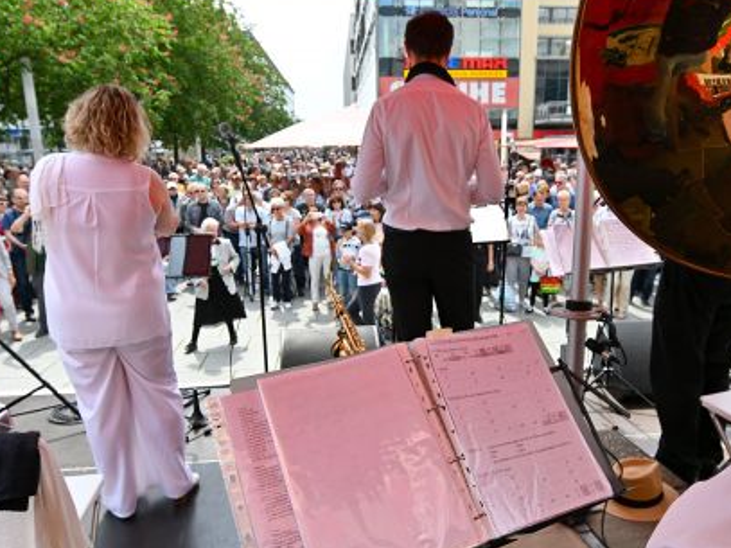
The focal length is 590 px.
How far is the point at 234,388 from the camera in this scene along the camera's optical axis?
1242 mm

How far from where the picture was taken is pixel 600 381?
4157 millimetres

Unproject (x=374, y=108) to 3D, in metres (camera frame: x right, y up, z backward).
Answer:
(0.05, 0.76, -2.74)

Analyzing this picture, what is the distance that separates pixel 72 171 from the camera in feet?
8.14

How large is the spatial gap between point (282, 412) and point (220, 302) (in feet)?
16.8

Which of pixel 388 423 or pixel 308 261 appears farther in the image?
pixel 308 261

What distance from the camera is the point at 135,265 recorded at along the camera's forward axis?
103 inches

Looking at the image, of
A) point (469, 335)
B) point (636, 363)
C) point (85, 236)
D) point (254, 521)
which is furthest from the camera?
point (636, 363)

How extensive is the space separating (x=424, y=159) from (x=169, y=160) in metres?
35.3

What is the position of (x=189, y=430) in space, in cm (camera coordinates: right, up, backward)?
(-114, -103, -401)

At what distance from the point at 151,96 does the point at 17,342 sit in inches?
492

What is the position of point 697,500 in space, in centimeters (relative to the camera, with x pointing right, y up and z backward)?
(34, -23, -56)

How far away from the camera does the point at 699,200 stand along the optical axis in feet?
3.23

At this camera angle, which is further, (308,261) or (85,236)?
(308,261)

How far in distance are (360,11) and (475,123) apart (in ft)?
208

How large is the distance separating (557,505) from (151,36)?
1801 centimetres

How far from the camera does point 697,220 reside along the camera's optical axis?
3.23ft

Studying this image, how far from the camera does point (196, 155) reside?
112 ft

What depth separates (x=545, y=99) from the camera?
132ft

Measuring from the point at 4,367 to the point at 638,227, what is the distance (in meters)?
6.30

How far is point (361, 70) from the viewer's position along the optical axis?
2478 inches

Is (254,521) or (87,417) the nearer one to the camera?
(254,521)

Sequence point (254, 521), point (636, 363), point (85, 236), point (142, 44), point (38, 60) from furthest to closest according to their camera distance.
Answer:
point (142, 44)
point (38, 60)
point (636, 363)
point (85, 236)
point (254, 521)
